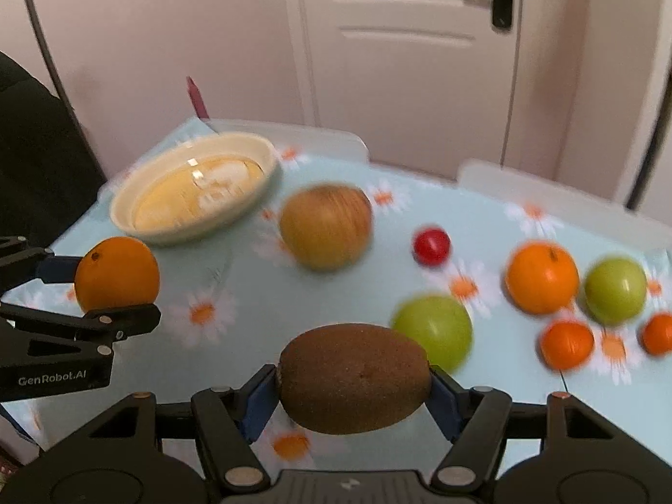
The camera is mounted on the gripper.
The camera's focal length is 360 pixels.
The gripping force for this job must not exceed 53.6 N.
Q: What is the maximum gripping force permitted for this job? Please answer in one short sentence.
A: The maximum permitted gripping force is 53.6 N.
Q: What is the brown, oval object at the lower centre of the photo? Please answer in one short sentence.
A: The brown, oval object is a kiwi.
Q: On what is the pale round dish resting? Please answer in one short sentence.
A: The dish is resting on a table with a light blue, flower-patterned covering.
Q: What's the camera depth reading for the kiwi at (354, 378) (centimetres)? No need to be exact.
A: 12
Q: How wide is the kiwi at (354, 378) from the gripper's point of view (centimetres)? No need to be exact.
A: 5
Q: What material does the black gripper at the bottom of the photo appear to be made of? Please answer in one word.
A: Plastic
